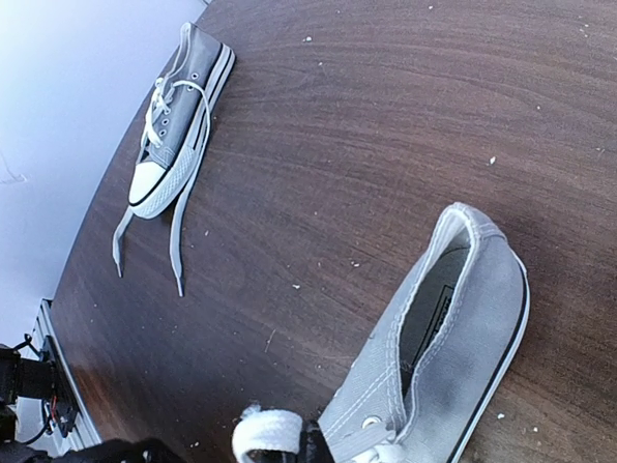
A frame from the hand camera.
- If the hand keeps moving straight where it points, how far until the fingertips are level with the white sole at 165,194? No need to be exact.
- 0.28m
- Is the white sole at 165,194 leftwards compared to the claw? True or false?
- true
